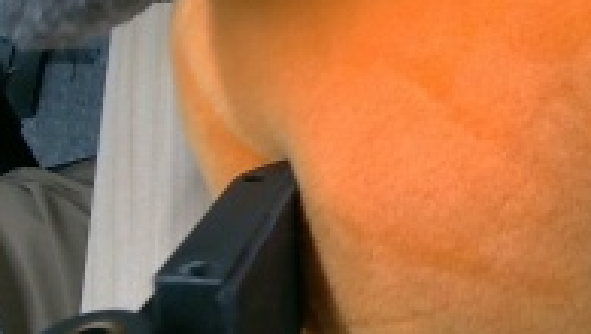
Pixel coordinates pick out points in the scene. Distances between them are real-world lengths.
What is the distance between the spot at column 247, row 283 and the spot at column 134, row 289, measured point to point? 14.3 cm.
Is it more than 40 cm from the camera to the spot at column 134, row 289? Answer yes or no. No.
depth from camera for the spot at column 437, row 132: 7.9 cm.
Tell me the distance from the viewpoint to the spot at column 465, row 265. 7.6 cm.
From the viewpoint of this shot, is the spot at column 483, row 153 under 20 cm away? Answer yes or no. Yes.
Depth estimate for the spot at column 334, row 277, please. 8.5 cm.
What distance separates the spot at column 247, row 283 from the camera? 7.1 cm.
